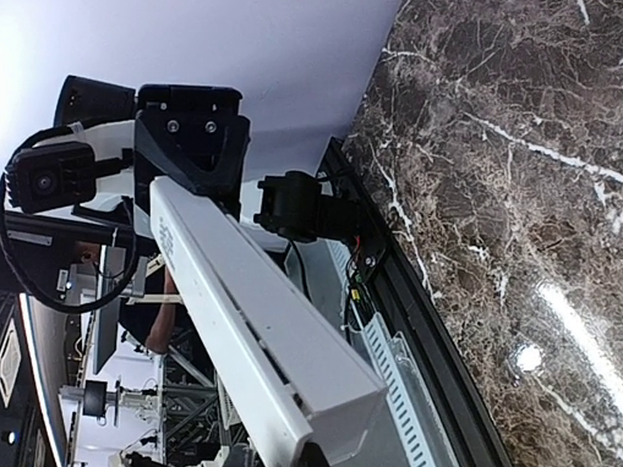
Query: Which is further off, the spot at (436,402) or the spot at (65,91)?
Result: the spot at (436,402)
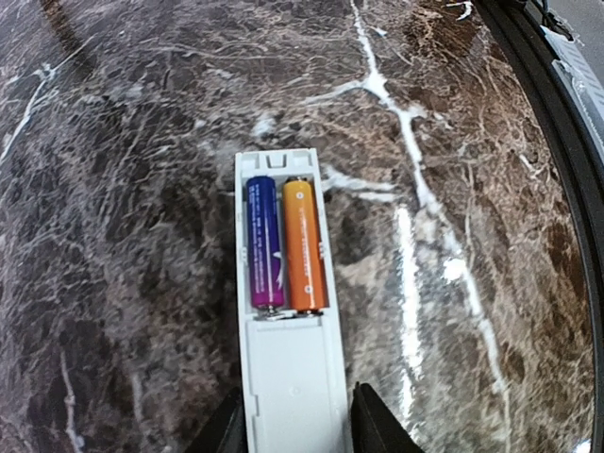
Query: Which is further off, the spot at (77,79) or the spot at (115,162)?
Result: the spot at (77,79)
